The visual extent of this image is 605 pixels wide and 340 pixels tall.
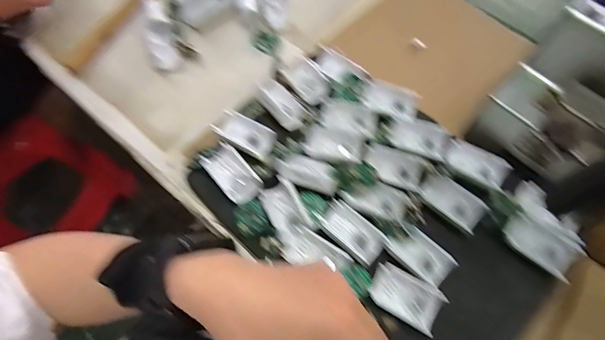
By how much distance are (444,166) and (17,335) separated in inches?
14.58

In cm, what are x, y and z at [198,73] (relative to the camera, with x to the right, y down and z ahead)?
(-13.2, -12.3, 45.9)

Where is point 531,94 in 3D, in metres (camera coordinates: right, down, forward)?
(0.212, -0.069, 0.335)

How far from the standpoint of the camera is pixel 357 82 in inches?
15.96

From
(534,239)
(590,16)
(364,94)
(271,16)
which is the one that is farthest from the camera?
(271,16)

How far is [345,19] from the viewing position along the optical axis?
0.489 m

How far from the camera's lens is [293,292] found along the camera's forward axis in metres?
0.199

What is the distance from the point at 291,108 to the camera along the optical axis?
40.7 centimetres

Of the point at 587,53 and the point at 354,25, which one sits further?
the point at 354,25

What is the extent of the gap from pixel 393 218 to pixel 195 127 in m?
0.246

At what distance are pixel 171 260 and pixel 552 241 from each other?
1.139 ft

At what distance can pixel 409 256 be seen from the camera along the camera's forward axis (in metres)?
0.336

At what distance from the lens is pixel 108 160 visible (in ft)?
3.242

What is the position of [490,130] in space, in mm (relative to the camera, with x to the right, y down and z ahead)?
(190, -40, 366)

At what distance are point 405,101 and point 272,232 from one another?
0.214 metres

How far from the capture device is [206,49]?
47.0 cm

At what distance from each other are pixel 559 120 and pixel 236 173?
303 mm

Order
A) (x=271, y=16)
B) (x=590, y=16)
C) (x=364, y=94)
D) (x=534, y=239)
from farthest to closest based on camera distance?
(x=271, y=16), (x=364, y=94), (x=534, y=239), (x=590, y=16)

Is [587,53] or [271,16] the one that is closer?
[587,53]

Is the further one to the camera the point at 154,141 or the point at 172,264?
the point at 154,141

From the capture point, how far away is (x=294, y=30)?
47.5cm

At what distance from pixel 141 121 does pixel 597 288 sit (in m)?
0.505

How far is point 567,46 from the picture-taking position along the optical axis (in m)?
0.319
